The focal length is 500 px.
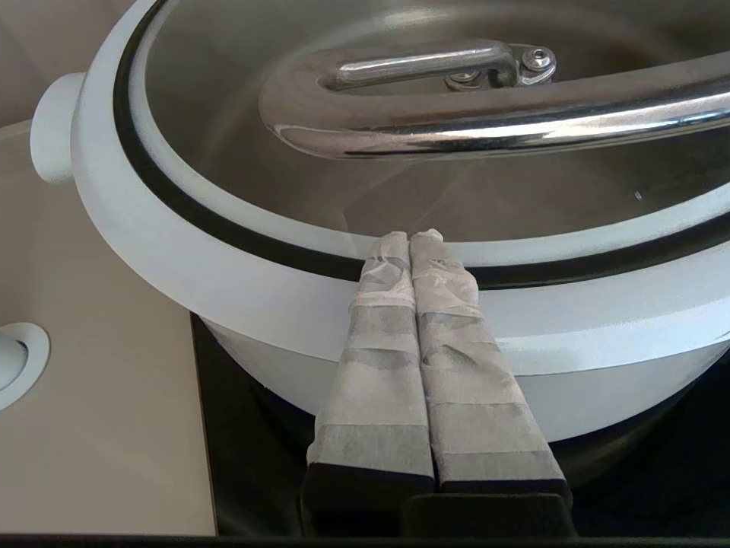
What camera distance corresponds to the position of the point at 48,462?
24.8cm

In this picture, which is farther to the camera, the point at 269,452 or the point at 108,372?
the point at 108,372

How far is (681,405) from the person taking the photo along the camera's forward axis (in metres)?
0.223

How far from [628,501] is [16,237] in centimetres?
40.4

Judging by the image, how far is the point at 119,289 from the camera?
31.0cm

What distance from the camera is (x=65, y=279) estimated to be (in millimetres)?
322

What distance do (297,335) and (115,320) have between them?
0.681 ft

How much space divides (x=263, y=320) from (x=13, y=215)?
1.093 feet

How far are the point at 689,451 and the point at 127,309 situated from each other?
0.301m

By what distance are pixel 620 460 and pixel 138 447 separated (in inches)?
8.85

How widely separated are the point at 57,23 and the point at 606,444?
17.75 inches

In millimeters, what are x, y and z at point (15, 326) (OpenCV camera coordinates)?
(-212, 32, 302)

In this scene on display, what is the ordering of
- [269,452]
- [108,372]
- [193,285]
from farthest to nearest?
[108,372] > [269,452] > [193,285]

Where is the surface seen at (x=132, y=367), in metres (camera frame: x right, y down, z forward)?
(-0.128, 0.052, 0.274)

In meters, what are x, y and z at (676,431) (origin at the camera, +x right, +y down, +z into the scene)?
(0.137, 0.070, 0.217)

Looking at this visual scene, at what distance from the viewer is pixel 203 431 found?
246 mm

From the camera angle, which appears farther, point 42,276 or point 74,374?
point 42,276

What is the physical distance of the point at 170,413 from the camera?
255 mm

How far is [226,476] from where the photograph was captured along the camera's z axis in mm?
230

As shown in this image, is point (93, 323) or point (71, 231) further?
point (71, 231)

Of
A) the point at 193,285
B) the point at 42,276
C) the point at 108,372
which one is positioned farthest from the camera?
the point at 42,276

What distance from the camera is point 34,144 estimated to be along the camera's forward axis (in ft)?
0.809

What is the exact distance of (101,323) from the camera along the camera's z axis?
0.296 metres
